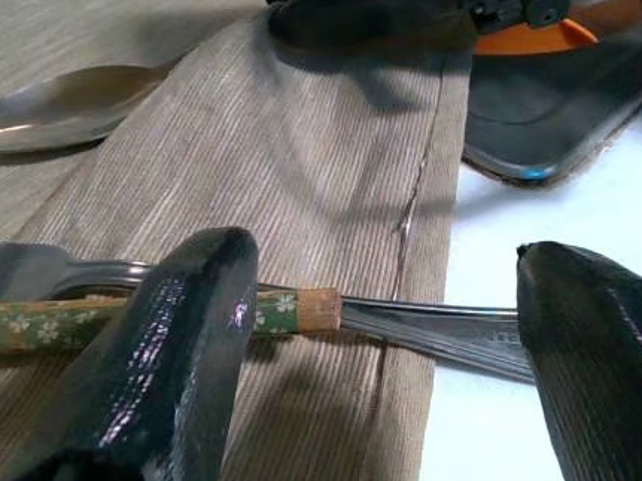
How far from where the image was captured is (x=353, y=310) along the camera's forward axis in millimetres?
143

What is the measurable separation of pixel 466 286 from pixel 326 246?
0.040 metres

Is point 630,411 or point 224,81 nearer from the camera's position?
point 630,411

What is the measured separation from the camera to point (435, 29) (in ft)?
0.752

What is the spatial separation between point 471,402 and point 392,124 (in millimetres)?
97

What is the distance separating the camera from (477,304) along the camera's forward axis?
0.160m

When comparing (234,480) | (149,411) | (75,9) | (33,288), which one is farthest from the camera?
(75,9)

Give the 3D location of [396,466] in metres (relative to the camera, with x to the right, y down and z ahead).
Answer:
(0.016, 0.046, 0.126)

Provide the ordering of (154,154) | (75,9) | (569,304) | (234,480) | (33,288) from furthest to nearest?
1. (75,9)
2. (154,154)
3. (33,288)
4. (234,480)
5. (569,304)

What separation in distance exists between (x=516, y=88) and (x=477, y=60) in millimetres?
21

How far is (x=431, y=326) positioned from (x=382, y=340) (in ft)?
0.040

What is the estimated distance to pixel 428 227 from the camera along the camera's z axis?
0.170 meters

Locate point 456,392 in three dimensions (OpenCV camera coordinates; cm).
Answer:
(3.2, 3.6, 14.4)

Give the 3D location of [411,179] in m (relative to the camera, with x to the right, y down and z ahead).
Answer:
(0.028, -0.019, 0.183)

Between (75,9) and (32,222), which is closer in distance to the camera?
(32,222)

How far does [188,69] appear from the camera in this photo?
0.213 meters

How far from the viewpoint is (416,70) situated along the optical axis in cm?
22.1

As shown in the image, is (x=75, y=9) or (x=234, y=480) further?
(x=75, y=9)

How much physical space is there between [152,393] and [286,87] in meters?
0.163

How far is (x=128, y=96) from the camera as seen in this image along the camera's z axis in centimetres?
20.5

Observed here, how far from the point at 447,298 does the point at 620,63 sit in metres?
0.150

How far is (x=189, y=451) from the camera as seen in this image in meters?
0.066

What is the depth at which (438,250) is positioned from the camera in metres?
0.165
